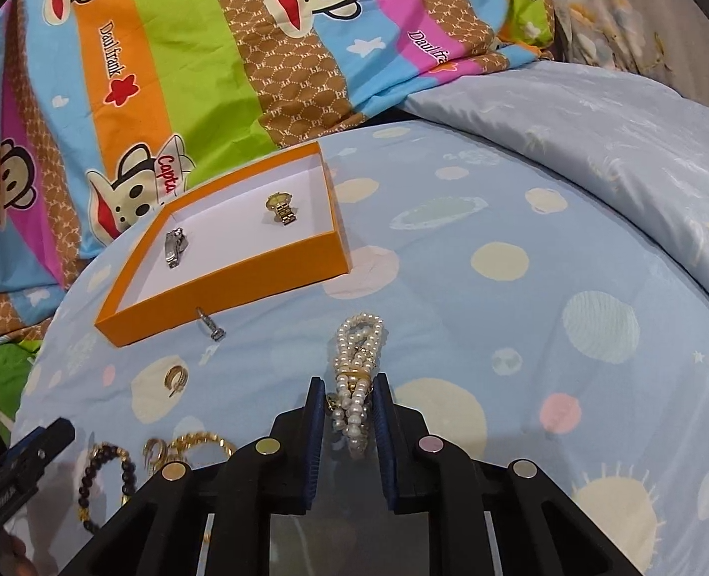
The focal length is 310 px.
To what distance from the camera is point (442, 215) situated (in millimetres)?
210

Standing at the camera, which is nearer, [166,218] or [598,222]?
[598,222]

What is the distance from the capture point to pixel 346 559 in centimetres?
8.0

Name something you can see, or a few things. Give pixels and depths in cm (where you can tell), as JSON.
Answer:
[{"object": "dark bead bracelet", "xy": [102, 480]}, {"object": "silver ring", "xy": [210, 324]}, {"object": "colourful monkey-print quilt", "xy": [197, 75], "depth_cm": 37.4}, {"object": "gold watch", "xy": [281, 208], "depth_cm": 25.0}, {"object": "silver watch", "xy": [175, 247], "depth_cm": 27.0}, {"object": "orange tray", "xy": [228, 294], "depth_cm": 18.5}]

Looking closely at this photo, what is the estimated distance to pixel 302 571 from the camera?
7.8 centimetres

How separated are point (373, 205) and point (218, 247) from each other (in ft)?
0.468

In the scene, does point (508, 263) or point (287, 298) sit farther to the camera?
point (287, 298)

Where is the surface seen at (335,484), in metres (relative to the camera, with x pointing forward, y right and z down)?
(0.104, -0.007, 0.076)

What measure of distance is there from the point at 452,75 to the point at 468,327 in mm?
479

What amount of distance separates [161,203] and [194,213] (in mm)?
136

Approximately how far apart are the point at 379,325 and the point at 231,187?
27.8cm

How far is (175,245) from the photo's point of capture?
272mm

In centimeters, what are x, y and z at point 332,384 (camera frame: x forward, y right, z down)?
(13.6, -1.0, 4.4)

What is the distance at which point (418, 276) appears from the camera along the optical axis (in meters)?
0.173

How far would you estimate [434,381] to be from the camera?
0.126m

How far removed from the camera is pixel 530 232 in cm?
17.7

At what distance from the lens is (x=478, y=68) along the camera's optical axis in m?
0.431

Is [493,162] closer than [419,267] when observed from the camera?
No
